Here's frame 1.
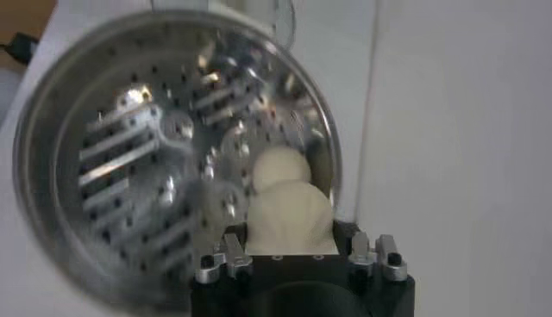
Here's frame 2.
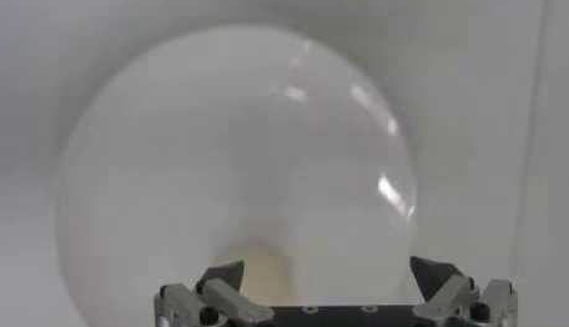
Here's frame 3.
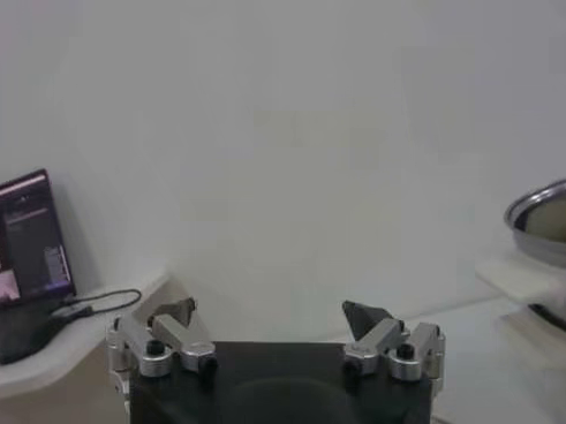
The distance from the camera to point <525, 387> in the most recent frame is 46 centimetres.
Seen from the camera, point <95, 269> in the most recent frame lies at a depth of 72 centimetres.
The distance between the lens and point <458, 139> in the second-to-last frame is 43 centimetres.
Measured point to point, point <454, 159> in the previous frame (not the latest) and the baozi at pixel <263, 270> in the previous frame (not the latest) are 23 centimetres apart.
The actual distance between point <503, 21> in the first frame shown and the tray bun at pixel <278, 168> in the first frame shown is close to 42 centimetres.
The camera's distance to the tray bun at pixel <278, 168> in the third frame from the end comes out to 33 centimetres.
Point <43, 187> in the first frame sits 25 centimetres from the camera.
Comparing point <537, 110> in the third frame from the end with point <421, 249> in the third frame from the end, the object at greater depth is point <421, 249> in the third frame from the end.
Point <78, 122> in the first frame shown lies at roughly 29 centimetres from the camera.
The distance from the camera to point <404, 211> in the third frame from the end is 50 centimetres.
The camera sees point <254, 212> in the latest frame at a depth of 69 centimetres.
